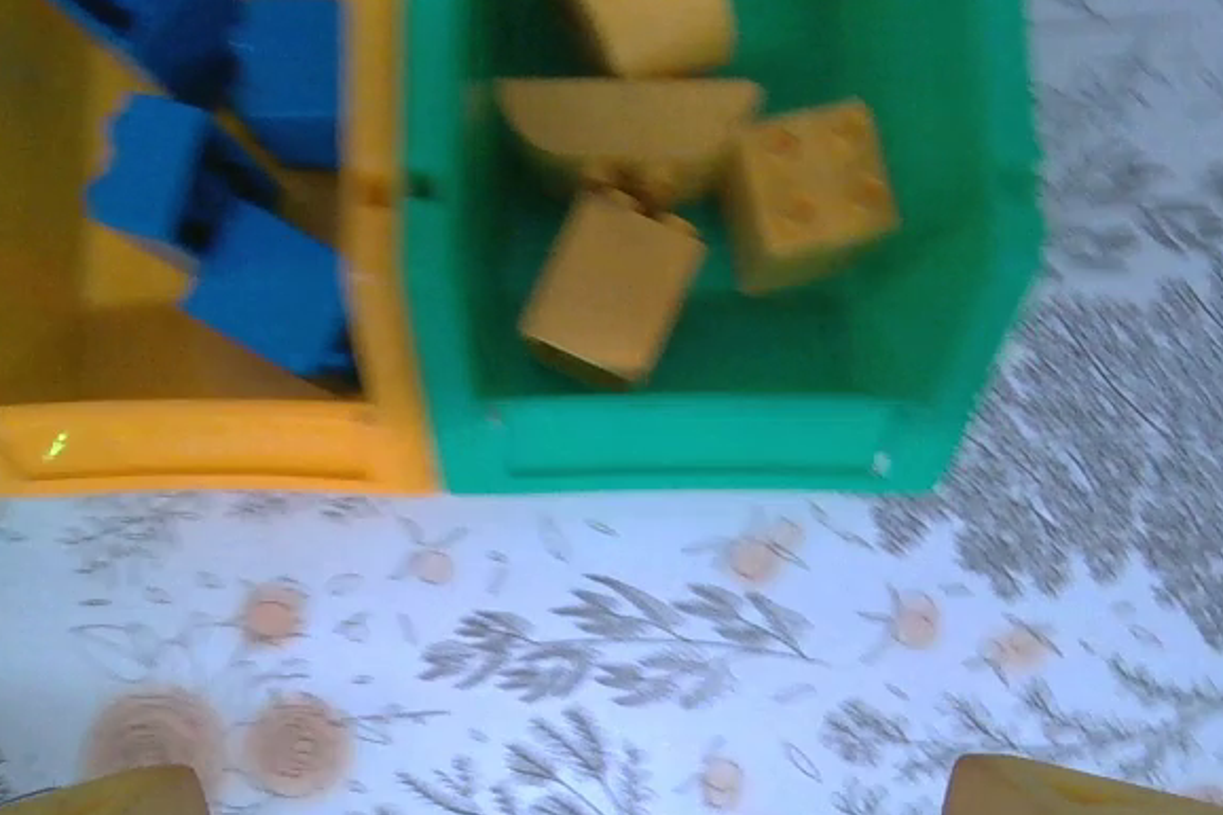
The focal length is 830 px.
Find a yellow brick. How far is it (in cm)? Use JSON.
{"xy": [807, 187], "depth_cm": 19.2}
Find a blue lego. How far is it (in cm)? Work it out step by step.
Position in the image: (176, 172)
Endpoints: (166, 245), (211, 120)
Apparent size = sqrt((211 - 166)^2 + (245 - 120)^2) = 133 px
Physical size: about 3.2 cm
Depth = focal length * physical size / apparent size = 830 * 3.2 / 133 = 20.0 cm
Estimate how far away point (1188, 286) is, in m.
0.229
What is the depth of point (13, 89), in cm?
21.0
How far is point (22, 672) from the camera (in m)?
0.238
